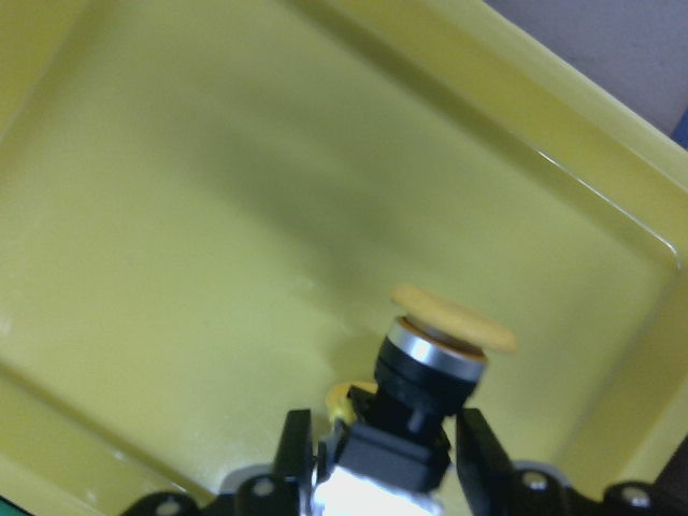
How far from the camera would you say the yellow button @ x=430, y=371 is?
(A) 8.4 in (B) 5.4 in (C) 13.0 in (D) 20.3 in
(B) 5.4 in
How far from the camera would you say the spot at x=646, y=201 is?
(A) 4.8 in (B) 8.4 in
(B) 8.4 in
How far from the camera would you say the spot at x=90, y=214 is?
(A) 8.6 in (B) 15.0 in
(A) 8.6 in
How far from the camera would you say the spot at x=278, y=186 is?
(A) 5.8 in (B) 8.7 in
(B) 8.7 in
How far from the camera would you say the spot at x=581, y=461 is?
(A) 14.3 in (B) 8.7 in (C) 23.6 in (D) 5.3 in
(B) 8.7 in
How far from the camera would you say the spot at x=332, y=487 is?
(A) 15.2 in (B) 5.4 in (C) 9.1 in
(B) 5.4 in
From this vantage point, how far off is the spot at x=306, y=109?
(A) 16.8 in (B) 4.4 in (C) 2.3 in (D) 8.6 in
(D) 8.6 in
